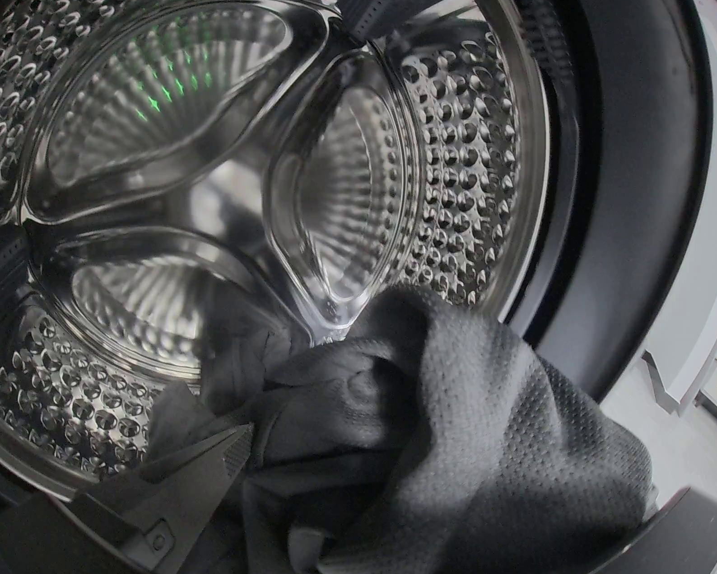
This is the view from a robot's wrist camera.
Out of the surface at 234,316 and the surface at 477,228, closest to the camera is the surface at 477,228.
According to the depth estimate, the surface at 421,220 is 32.0 centimeters from the camera.
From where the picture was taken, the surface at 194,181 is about 18.2 centimeters away.
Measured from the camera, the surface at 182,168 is 17.3 centimeters away.
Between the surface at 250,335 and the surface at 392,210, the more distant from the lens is the surface at 392,210.
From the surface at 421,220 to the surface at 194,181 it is 27.5 centimeters.
